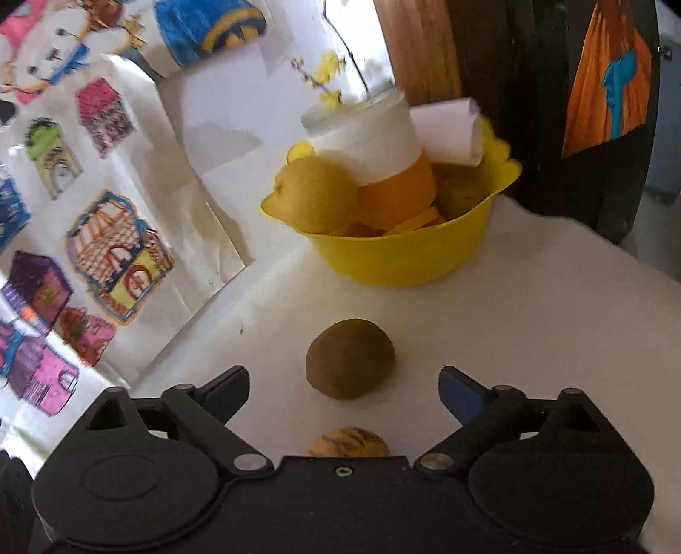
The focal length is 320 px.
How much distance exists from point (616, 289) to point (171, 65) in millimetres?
432

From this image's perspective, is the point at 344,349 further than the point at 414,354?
No

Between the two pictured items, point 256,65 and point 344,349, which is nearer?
point 344,349

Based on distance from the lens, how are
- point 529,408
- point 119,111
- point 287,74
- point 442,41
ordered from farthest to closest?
point 287,74, point 442,41, point 119,111, point 529,408

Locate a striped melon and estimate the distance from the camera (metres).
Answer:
(349, 443), 0.168 metres

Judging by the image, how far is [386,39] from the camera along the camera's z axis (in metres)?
0.24

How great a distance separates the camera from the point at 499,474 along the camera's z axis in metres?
0.05

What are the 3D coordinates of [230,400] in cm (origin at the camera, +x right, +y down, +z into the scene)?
(-4.2, 3.7, 10.4)

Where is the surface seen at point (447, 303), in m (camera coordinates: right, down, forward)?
(0.085, 0.006, 0.260)

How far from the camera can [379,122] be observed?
19.1 cm

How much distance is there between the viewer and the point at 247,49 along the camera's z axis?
219 mm

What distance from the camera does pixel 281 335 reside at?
286mm

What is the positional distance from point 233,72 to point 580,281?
367 millimetres

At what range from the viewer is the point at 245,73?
23.1 cm

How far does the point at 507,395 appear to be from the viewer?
8.3 centimetres

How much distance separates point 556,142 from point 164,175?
622 millimetres

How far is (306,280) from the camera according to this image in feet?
1.05

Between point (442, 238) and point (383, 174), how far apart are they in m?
0.06
